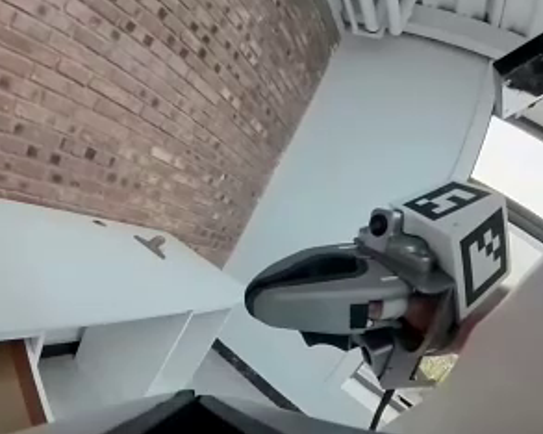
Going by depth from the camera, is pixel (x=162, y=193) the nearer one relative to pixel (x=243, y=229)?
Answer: yep
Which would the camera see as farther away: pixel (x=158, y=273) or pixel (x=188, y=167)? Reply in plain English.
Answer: Pixel (x=188, y=167), by depth.
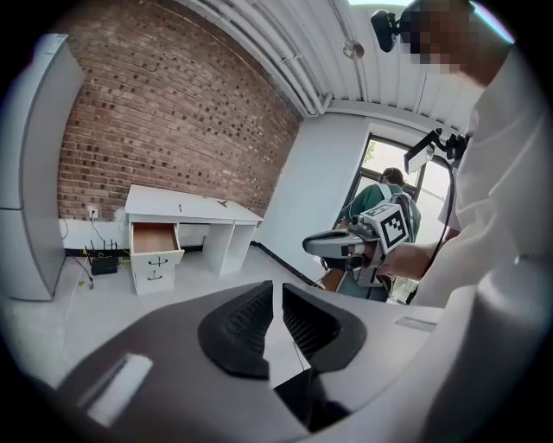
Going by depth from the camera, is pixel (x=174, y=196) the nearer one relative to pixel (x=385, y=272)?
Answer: nope
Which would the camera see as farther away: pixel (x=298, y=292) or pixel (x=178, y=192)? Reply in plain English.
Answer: Pixel (x=178, y=192), by depth.
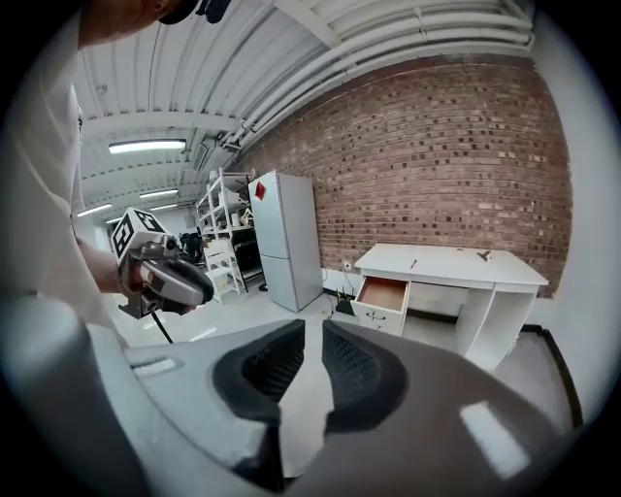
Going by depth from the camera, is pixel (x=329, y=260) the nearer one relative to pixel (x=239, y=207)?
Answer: yep
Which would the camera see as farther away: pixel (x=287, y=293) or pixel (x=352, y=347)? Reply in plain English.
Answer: Pixel (x=287, y=293), by depth.
